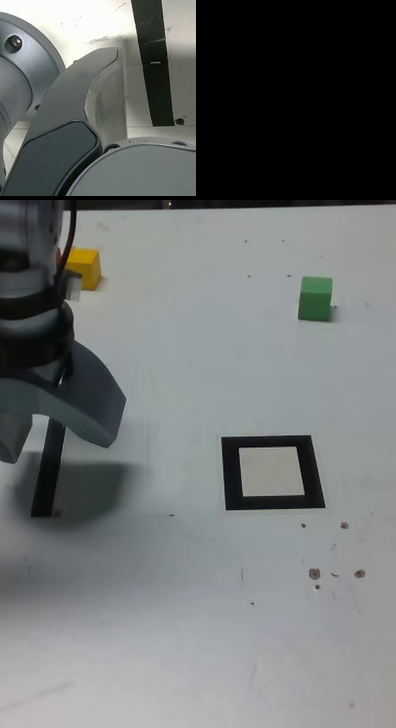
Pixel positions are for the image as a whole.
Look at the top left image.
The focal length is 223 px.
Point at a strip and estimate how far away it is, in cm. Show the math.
Pixel: (151, 47)
Edge pixels: (137, 36), (165, 33)
Size in the image = √((165 - 137)² + (36 - 33)²) = 28 px
Actual size ≈ 2.0 cm
Depth = focal length · actual size / size in the image = 223 · 2.0 / 28 = 15.9 cm
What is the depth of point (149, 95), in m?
0.191
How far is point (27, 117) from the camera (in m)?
0.199
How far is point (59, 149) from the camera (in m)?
0.067
